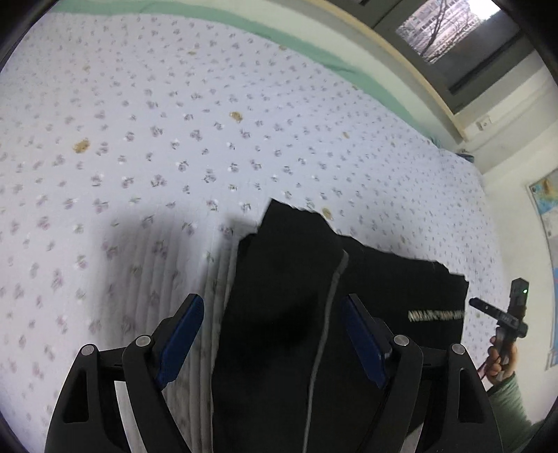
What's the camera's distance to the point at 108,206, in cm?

About 18 cm.

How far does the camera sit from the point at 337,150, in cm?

The point at 337,150 sits about 38 cm away.

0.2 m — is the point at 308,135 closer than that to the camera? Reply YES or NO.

NO

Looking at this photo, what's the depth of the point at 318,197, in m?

Close to 0.33 m.

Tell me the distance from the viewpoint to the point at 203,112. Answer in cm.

Approximately 26 cm.

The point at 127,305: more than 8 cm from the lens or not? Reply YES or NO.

YES

